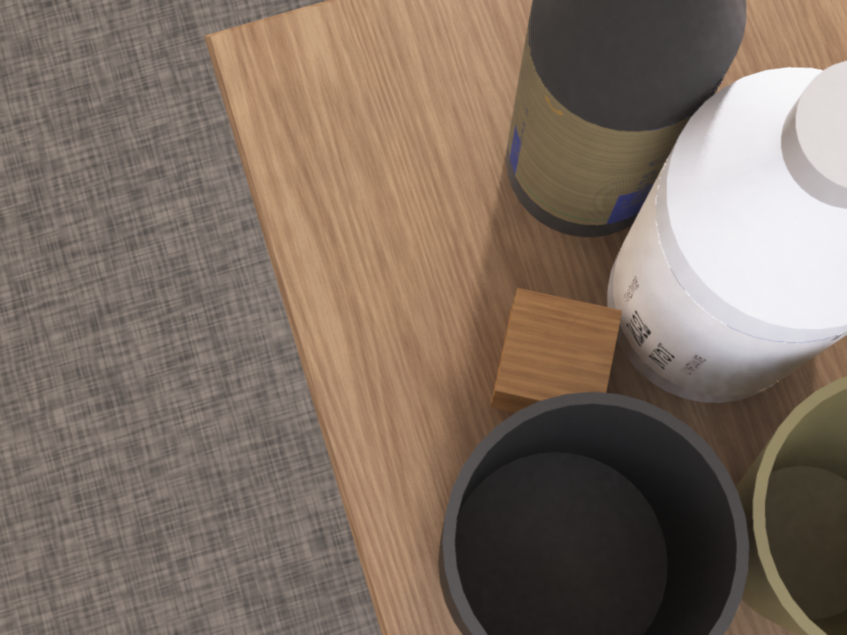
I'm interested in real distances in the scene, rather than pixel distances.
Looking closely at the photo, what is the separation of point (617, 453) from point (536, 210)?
0.089 metres

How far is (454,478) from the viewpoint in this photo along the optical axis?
453mm

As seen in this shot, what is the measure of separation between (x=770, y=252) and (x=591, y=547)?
0.146 metres

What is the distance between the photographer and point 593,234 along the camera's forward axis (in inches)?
18.35

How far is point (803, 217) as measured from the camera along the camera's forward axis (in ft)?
1.054

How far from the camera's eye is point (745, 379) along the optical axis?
415mm

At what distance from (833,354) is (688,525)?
3.79 inches

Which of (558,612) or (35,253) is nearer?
(558,612)

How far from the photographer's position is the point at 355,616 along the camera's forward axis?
3.961ft

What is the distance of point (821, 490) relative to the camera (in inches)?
17.63

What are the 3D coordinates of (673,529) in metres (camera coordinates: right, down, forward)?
(0.076, 0.064, 0.425)

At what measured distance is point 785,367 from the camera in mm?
400

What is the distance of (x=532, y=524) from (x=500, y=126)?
0.135m

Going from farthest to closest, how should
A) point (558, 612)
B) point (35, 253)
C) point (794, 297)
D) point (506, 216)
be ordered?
point (35, 253) > point (506, 216) > point (558, 612) > point (794, 297)

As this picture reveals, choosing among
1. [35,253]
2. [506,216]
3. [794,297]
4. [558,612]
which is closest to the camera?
[794,297]

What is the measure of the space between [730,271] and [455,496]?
3.42 inches

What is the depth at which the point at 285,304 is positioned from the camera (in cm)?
46.7

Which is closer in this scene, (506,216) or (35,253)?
(506,216)

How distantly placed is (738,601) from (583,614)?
0.104 meters

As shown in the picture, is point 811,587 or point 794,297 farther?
point 811,587

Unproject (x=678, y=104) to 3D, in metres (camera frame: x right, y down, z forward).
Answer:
(0.064, -0.054, 0.355)

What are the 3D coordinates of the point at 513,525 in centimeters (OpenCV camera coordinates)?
(2.9, 6.6, 44.5)

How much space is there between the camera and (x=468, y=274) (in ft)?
1.533
